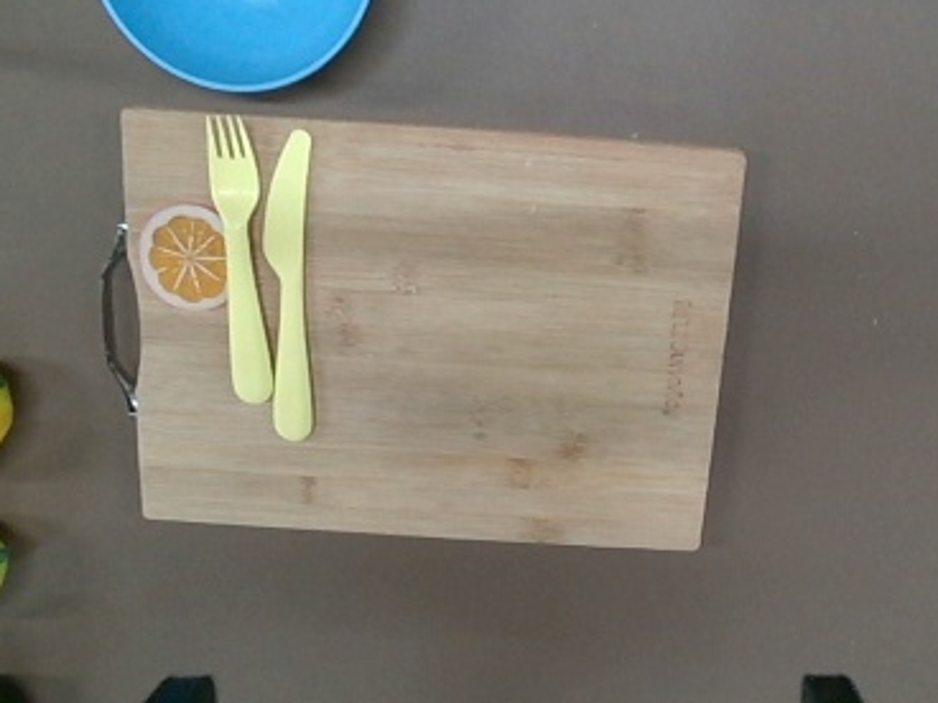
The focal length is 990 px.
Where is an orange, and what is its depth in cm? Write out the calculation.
Location: (184, 238)
Endpoints: (182, 205), (182, 306)
Size in the image = 306 - 205 = 101 px
Physical size ≈ 5.5 cm
Distance = focal length × physical size / size in the image = 990 × 5.5 / 101 = 53.9 cm
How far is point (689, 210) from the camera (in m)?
0.531
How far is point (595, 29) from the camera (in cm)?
51.7
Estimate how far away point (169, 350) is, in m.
0.545
